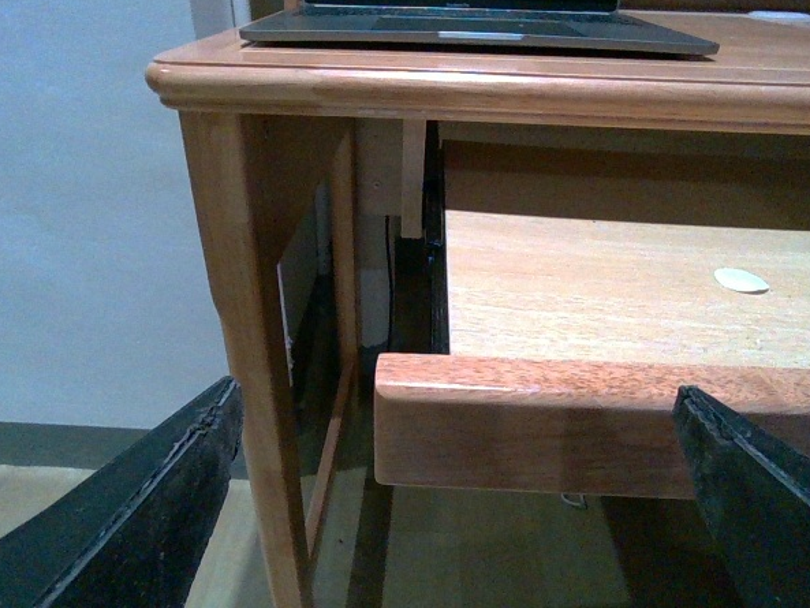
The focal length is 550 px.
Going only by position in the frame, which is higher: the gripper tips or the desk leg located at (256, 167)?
In the frame, the desk leg located at (256, 167) appears higher than the gripper tips.
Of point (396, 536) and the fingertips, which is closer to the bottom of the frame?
Point (396, 536) is nearer the bottom of the frame than the fingertips.
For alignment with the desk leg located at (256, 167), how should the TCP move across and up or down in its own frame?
It's 4.2 in to the left and 1.6 in down.
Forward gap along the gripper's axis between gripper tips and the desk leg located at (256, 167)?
Close to 10.6 in.
